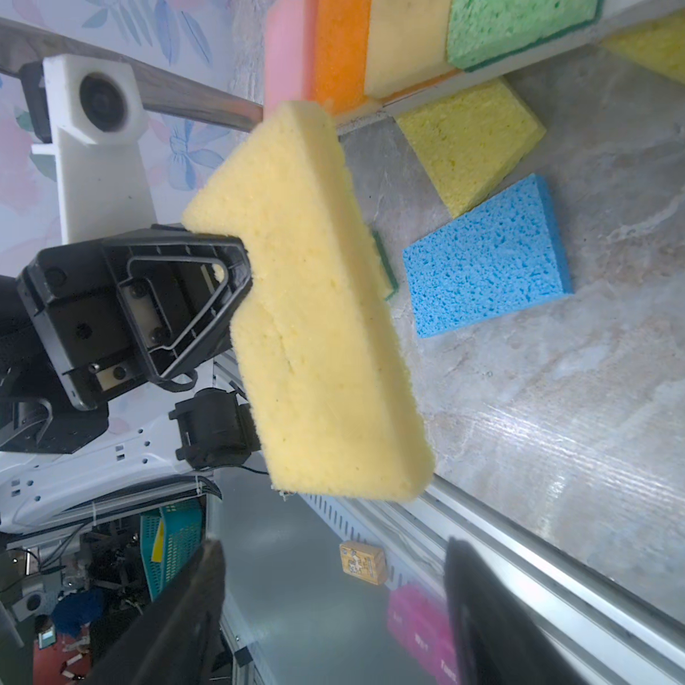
From the hand camera's perspective, the pink sponge at [291, 84] is offset from the gripper centerline by 0.127 m up.
The up/down offset of the green sponge at [494, 29] from the tool axis, in the gripper's frame, is 0.134 m up.
In the wrist camera view, aligning the jaws with the mustard-yellow rectangular foam sponge at [314, 338] takes a move of 0.009 m left and 0.030 m up.
The green sponge at [494, 29] sits 0.197 m from the camera.
The forward offset of the pink sponge at [291, 84] from the gripper's fingertips along the gripper's pointing direction is 0.330 m.
